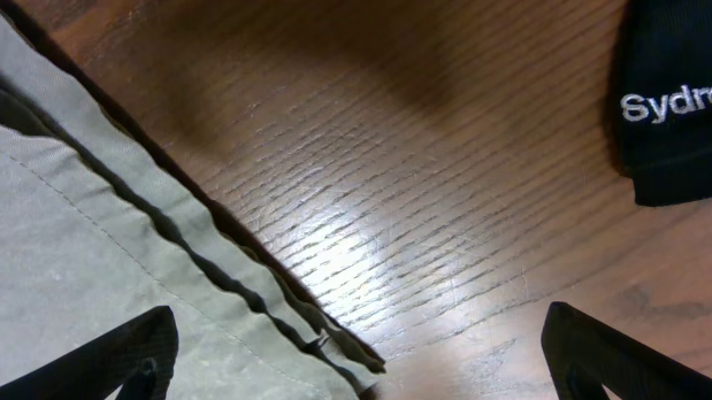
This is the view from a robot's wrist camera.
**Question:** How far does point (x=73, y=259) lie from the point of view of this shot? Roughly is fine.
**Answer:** 15 centimetres

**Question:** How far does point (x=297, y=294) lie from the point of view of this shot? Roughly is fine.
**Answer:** 16 centimetres

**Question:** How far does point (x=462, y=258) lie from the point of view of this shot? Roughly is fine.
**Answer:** 15 centimetres

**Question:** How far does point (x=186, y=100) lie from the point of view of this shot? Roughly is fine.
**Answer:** 12 centimetres

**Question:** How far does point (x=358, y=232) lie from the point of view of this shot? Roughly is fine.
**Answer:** 15 centimetres

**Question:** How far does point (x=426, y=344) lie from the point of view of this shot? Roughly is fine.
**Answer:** 17 centimetres

